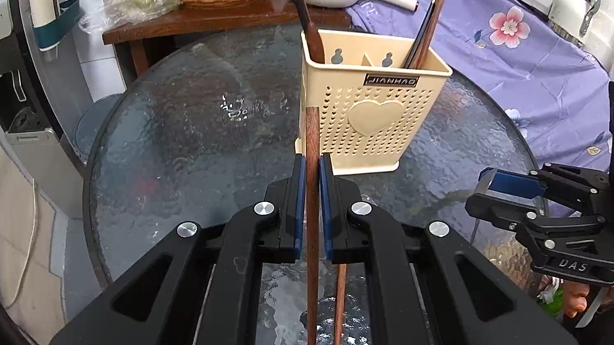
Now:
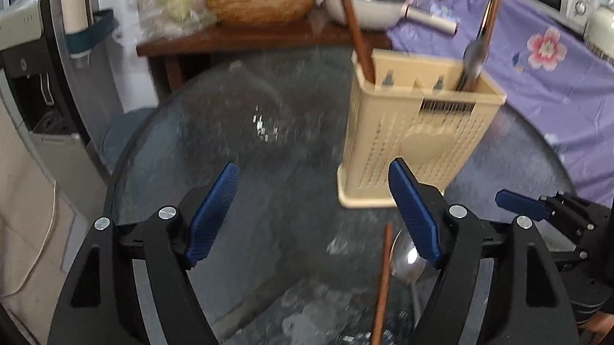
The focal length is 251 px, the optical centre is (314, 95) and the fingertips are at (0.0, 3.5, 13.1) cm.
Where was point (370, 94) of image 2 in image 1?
[315, 68]
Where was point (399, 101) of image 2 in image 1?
[343, 75]
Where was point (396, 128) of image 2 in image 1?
[343, 101]
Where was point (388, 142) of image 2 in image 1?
[336, 115]
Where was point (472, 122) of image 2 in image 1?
[418, 95]
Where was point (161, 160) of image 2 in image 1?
[131, 144]
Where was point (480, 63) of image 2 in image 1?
[429, 38]
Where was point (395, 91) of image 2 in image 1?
[342, 66]
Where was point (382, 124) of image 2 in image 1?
[328, 97]
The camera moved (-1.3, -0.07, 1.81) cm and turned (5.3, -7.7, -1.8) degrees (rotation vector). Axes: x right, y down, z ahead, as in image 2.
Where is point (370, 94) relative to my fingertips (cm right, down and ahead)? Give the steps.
Match in image 1: (315, 68)
Lens distortion: small
Without the rotation = (315, 68) rotated by (-5.3, 7.7, 1.8) degrees = (349, 92)
Parallax in x = 349 - 370 = -21 px
Pixels from centre = 349 - 314 = 35 px
Depth = (focal length * move right - pixels from centre * move ahead) / parallax = (251 * (-1.3) - 35 * 1.81) / (-21) = (-326.3 - 63.35) / (-21) = -389.65 / (-21) = 18.6 cm
Right of the camera = (x - centre x) * depth / focal length = (370 - 314) * 18.6 / 251 = 4.1 cm
Down from the camera = (y - centre y) * depth / focal length = (94 - 95) * 18.6 / 251 = -0.1 cm
Offset = (right, down, depth) - fingertips = (4.1, -0.1, 18.6) - (0.0, 3.5, 13.1) = (4.1, -3.6, 5.5) cm
Is that point where the fingertips would close? no
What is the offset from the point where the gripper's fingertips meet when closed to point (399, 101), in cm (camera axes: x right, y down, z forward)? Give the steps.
Match in image 1: (343, 75)
Lens distortion: too large to triangulate
Estimated depth ~ 18.0 cm
Right of the camera ~ 6.4 cm
Down from the camera ~ 0.4 cm
Offset = (right, down, depth) - fingertips = (6.4, 0.4, 18.0) - (0.0, 3.5, 13.1) = (6.4, -3.1, 4.9) cm
Is that point where the fingertips would close? no
